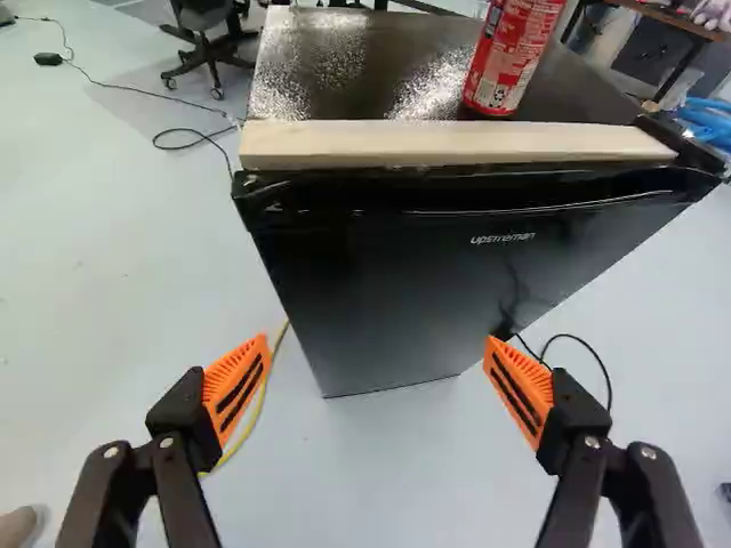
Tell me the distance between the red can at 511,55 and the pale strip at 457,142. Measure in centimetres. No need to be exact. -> About 8 cm.
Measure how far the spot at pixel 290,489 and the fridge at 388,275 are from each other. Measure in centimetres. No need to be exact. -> About 72 cm.
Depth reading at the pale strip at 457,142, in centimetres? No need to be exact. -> About 25 cm.
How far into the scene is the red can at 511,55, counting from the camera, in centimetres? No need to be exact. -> About 23 cm.
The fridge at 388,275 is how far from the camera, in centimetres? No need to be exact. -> About 32 cm.
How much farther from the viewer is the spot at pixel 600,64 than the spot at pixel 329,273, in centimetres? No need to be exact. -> About 208 cm.
